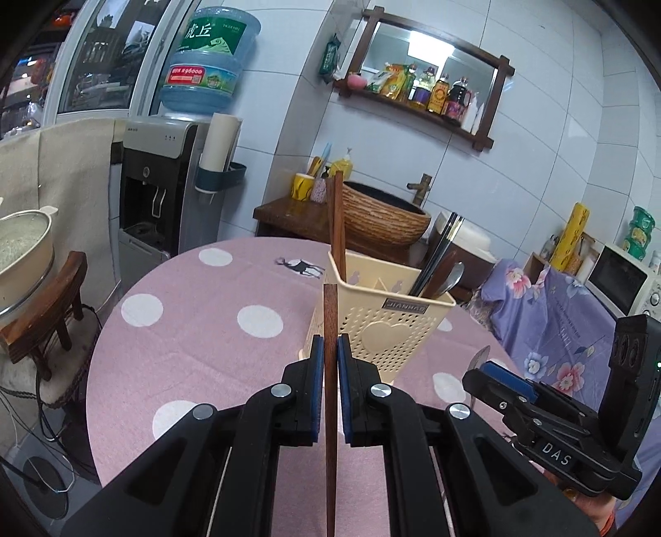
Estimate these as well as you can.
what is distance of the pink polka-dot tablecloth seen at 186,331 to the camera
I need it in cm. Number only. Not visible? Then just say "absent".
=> 29.5
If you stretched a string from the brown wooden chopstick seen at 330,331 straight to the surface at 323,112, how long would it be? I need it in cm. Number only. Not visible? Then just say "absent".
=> 118.8
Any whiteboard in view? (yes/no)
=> No
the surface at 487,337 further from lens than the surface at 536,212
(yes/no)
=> No
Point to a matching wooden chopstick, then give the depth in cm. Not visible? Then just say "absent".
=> 338,223, 24.8 cm
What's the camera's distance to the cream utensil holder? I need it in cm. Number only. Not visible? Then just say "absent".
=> 24.9
